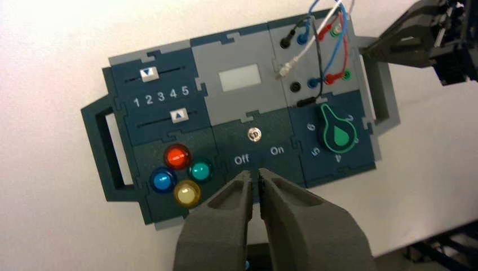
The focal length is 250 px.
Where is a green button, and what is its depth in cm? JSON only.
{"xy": [199, 169], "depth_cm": 29.3}
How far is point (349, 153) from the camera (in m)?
0.319
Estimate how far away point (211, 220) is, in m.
0.077
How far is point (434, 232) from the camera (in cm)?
42.7
